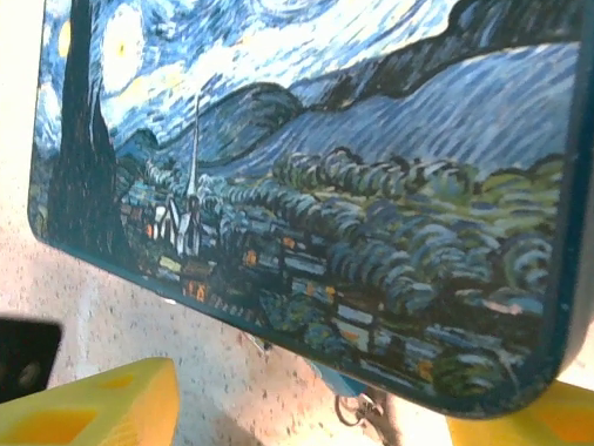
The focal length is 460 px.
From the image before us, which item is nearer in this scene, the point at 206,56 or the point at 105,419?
the point at 105,419

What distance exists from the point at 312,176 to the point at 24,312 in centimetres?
37.9

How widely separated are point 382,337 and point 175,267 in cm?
5.2

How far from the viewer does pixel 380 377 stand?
0.069 meters

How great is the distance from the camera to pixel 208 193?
9.5 cm

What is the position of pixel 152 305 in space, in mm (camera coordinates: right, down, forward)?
(-77, 44, 247)

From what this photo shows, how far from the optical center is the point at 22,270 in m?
0.376

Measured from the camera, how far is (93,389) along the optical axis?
0.256 feet

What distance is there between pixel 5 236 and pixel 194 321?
11.16 inches

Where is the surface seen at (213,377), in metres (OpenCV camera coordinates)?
(-0.038, 0.070, 0.211)

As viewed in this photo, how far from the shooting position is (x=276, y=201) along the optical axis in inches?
3.24

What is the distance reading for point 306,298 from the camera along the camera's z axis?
0.256 feet

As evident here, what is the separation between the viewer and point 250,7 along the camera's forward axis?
0.285ft

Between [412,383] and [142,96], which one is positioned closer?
[412,383]

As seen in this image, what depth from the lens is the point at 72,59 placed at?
0.139 metres

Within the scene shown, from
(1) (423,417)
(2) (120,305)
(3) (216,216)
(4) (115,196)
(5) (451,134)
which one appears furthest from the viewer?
(2) (120,305)

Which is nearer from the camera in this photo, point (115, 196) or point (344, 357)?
point (344, 357)

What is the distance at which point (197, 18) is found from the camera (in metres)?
0.098

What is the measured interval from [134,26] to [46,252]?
283 millimetres

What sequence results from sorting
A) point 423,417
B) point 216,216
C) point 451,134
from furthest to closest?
point 423,417 → point 216,216 → point 451,134

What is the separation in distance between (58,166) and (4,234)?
1.065 feet

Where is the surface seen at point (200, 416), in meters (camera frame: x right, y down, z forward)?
(-0.045, 0.090, 0.217)

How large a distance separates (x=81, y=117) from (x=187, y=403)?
0.148m
